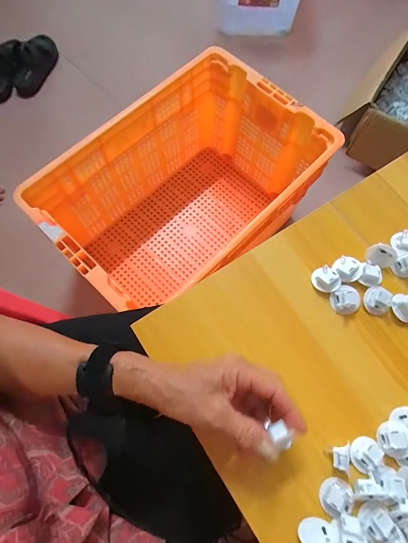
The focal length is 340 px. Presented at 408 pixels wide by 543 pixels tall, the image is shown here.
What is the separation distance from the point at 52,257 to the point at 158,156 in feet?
1.463

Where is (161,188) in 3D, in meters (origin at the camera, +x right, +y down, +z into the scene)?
(-0.128, -0.250, 1.028)

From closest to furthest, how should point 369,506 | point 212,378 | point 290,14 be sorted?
point 212,378 < point 369,506 < point 290,14

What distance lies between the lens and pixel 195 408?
286 mm

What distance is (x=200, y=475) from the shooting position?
1.461ft

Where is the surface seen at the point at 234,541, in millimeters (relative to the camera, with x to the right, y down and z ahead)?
(67, 598, 755)

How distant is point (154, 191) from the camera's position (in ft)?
3.373

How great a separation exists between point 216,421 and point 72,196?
71.1 centimetres

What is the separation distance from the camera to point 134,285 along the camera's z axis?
36.82 inches

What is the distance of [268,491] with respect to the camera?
34.4 centimetres

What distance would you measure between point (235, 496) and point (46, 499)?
185 millimetres

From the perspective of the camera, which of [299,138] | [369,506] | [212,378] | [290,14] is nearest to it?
[212,378]

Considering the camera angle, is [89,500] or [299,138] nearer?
[89,500]

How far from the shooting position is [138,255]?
0.966 metres

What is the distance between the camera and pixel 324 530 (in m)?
0.313

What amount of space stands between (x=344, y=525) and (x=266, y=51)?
1398 mm

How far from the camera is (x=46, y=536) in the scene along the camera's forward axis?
1.072 ft

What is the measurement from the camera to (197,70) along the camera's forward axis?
794 millimetres

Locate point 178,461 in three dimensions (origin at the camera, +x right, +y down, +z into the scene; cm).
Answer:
(-3.3, 24.7, 44.2)

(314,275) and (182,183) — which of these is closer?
(314,275)

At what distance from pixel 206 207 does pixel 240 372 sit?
76.7 centimetres

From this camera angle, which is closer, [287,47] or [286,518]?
[286,518]

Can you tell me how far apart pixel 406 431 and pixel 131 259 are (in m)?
0.772
